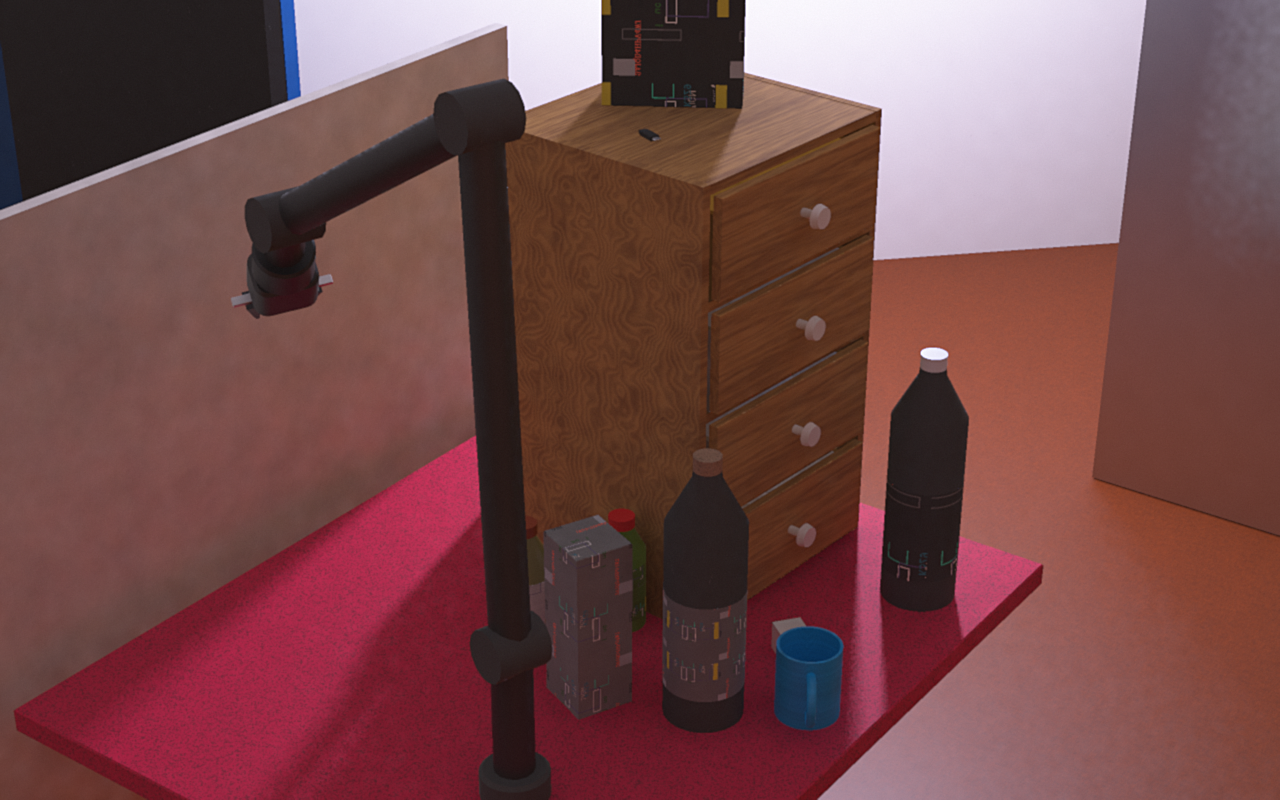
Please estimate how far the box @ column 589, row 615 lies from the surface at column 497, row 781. 0.21 m
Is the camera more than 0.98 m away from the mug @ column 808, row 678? yes
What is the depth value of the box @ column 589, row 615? 2.22 m
